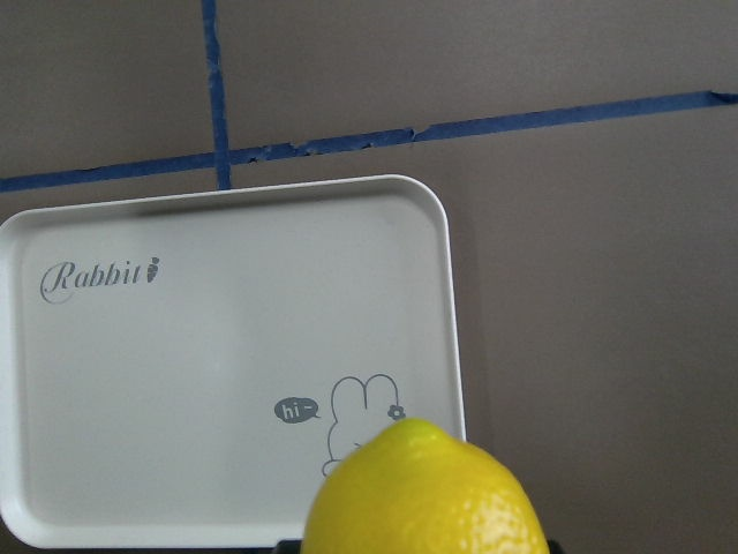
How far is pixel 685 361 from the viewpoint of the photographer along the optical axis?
318 millimetres

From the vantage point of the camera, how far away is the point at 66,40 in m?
0.38

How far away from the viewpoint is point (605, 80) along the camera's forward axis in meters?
0.33

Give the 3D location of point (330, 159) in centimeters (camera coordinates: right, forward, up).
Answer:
(-2.6, 34.9, 7.6)

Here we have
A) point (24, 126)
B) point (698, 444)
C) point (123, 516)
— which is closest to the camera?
point (698, 444)

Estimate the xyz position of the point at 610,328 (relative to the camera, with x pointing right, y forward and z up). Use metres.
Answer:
(0.146, 0.324, -0.032)

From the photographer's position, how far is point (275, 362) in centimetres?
34.6

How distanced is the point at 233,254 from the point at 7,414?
19.2cm

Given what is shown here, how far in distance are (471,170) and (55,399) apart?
318mm

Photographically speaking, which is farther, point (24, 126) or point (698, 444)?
point (24, 126)

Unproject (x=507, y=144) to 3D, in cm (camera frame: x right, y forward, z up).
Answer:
(8.6, 33.5, 8.2)

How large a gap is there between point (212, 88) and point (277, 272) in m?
0.13

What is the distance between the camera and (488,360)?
33.2 centimetres

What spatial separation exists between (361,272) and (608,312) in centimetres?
15.3

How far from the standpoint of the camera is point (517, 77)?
0.34m

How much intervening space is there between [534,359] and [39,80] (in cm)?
38.9

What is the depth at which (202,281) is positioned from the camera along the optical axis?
0.35 metres

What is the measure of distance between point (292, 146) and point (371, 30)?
9.1 centimetres

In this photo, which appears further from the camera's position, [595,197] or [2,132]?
[2,132]

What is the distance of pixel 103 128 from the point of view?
36.9cm

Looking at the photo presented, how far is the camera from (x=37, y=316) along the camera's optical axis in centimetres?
36.7

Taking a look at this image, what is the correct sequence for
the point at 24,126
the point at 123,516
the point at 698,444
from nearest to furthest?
the point at 698,444
the point at 123,516
the point at 24,126

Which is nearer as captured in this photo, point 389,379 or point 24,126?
point 389,379
